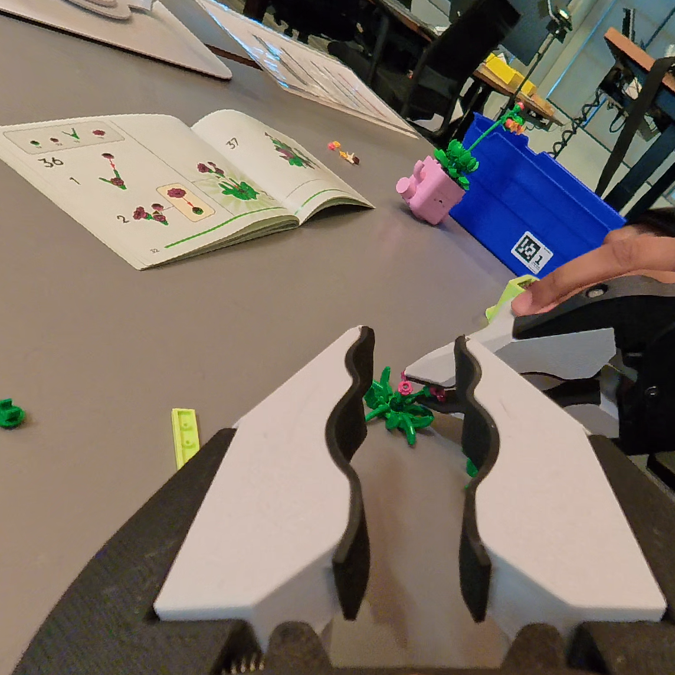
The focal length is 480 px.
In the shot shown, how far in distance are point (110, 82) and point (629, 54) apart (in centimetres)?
172.3

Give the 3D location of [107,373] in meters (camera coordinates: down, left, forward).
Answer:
(0.016, 0.082, 0.196)

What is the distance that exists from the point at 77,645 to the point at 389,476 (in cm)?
16.7

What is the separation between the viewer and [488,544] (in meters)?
0.066

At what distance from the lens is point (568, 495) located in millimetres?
72

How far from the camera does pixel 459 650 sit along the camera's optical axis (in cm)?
16.5

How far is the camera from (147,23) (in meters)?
0.497

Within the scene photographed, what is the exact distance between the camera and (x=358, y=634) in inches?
6.14

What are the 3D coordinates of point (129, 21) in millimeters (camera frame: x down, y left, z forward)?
(-264, 167, 476)

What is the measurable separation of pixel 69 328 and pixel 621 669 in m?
0.209

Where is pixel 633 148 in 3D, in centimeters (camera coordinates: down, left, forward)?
(-187.2, -299.1, 449.9)

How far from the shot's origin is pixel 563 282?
0.211 meters

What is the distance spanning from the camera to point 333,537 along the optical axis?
71 mm

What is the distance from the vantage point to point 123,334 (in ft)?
0.702

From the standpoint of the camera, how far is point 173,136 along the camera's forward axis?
0.336 meters
